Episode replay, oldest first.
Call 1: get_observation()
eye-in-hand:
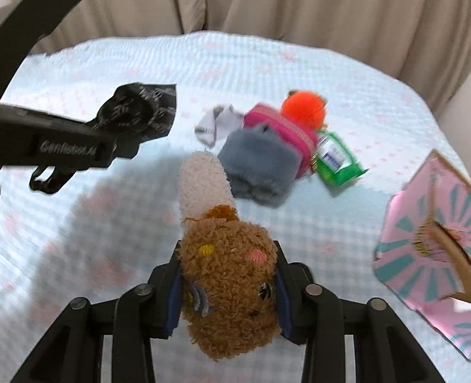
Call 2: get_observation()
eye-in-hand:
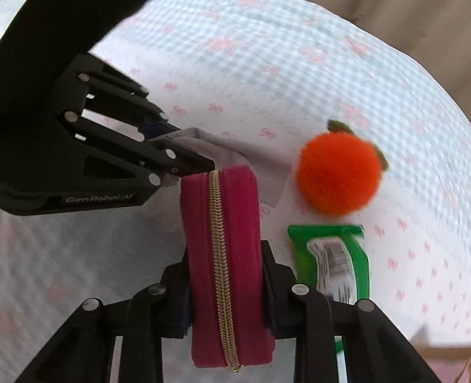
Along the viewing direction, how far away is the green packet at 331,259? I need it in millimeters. 133
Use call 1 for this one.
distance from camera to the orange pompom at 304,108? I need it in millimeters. 291
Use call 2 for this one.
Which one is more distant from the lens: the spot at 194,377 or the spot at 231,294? spot at 194,377
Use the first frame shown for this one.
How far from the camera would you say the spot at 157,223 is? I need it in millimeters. 204
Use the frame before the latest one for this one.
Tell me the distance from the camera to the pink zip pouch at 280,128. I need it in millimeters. 230
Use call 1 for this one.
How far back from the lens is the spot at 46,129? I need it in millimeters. 100
